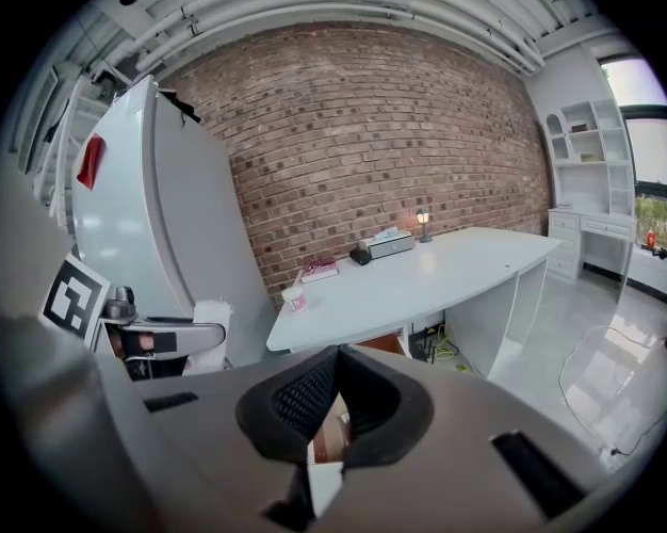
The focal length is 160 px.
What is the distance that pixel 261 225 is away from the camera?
811mm

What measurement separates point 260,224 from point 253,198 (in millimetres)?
142

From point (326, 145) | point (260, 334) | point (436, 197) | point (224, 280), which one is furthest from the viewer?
point (436, 197)

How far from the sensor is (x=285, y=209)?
2.631ft

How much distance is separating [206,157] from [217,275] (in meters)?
0.456

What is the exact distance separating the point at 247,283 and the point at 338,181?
0.657 m

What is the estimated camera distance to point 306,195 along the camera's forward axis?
79.3 centimetres

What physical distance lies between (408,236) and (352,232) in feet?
0.965

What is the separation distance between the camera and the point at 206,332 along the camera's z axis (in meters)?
0.129

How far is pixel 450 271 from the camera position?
0.440 meters

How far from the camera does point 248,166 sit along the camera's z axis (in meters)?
0.725

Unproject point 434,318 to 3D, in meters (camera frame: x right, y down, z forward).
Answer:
(0.696, 0.358, 0.982)

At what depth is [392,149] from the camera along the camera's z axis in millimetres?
761

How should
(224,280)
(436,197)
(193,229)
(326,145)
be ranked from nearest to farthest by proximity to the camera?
(193,229) → (224,280) → (326,145) → (436,197)

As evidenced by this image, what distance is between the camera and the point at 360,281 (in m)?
0.544

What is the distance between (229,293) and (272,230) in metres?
0.437

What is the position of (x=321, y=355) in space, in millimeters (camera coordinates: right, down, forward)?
(-8, 53, 90)

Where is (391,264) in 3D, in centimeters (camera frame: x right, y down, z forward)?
(23.0, -0.7, 62.0)

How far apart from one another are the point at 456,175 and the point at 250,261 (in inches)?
52.41

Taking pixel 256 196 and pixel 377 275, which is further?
pixel 256 196

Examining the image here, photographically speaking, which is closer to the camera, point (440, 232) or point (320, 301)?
point (320, 301)

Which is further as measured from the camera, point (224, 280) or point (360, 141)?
point (360, 141)

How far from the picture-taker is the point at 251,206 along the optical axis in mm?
781
